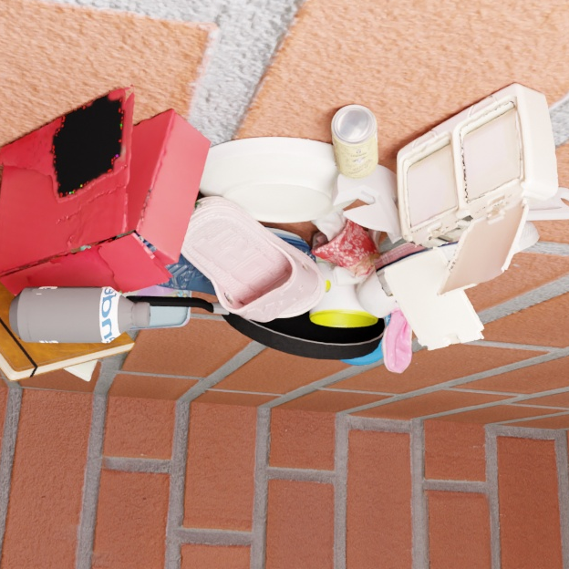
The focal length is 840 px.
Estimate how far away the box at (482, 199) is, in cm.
66.0
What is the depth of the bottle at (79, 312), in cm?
67.8
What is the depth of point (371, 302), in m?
0.91
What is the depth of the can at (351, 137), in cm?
72.6
